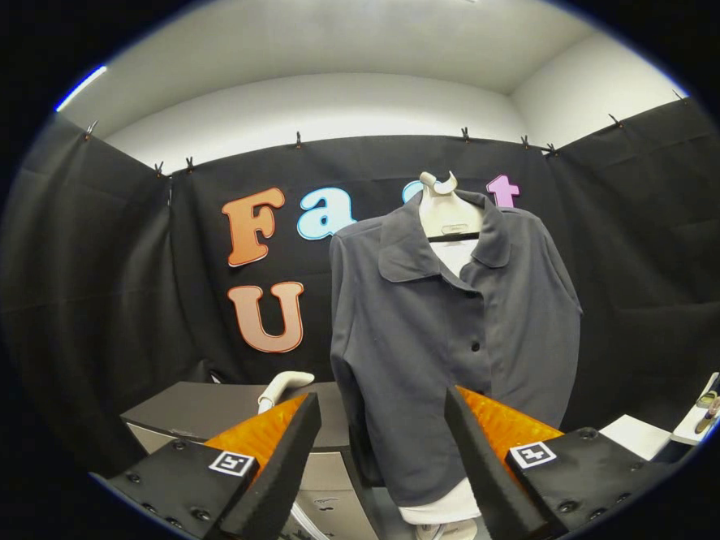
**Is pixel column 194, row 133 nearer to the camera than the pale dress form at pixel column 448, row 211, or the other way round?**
the pale dress form at pixel column 448, row 211

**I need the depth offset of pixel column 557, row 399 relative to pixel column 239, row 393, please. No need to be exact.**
-253 mm

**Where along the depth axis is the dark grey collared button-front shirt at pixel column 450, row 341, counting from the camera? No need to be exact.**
394 mm

